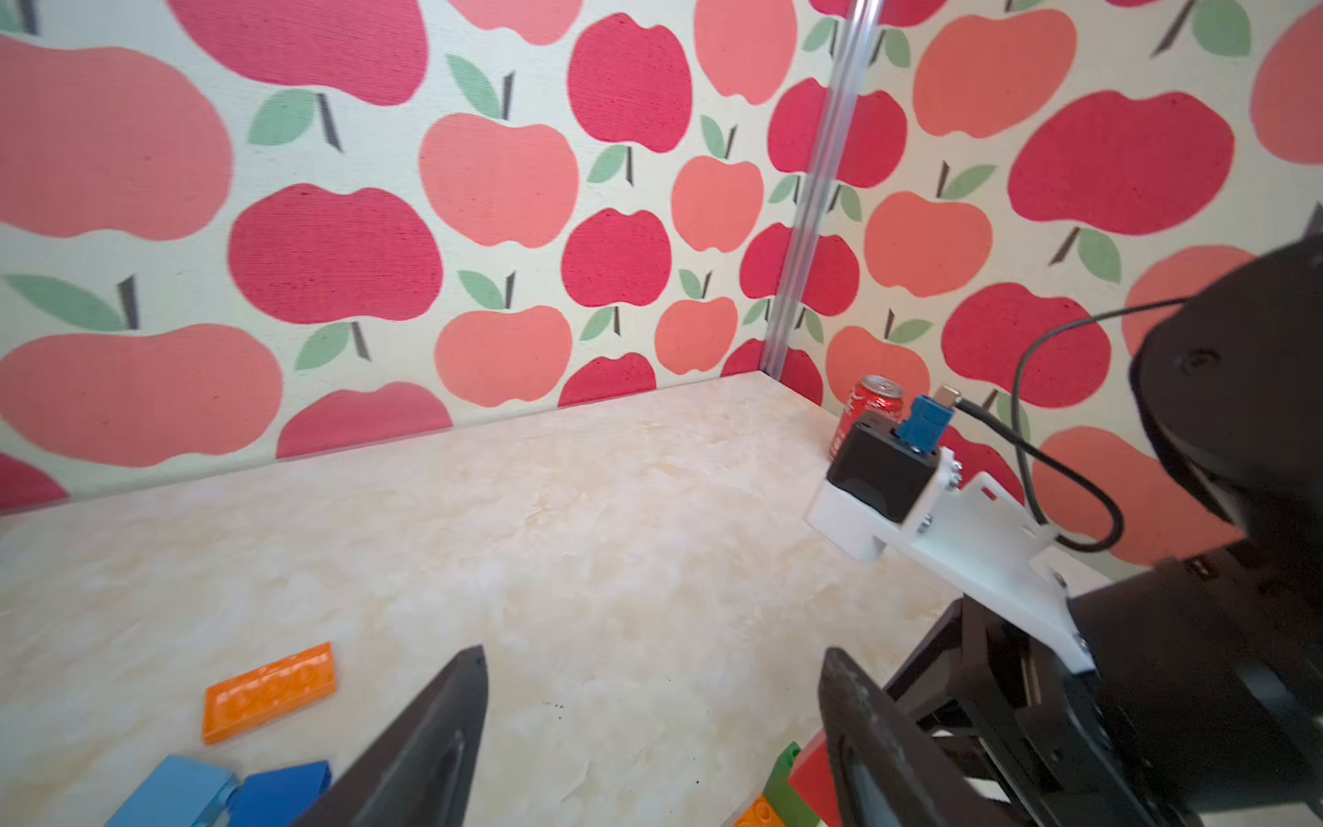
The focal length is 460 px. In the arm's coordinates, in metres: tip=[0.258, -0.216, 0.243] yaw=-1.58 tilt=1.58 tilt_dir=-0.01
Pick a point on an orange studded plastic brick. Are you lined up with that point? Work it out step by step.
Orange studded plastic brick: at (259, 696)
Spot straight below the gripper: below the picture
Error right in the picture ≈ -0.213 m
Error up in the picture ≈ 0.119 m
Picture right, in the arm's axes = (cos(yaw), sin(yaw)) = (cos(-1.58), sin(-1.58)) = (-0.009, -1.000)
Picture up, in the arm's axes = (-sin(yaw), cos(yaw)) = (1.000, -0.009)
Move = error right * picture right + error up * picture up = -0.213 * (-0.009, -1.000) + 0.119 * (1.000, -0.009) = (0.121, 0.212) m
Goal = tip + move = (0.258, -0.216) + (0.121, 0.212) = (0.379, -0.004) m
Length of the move = sqrt(0.121^2 + 0.212^2) = 0.244 m
Lined up (within 0.02 m)? 0.244 >= 0.02, so no
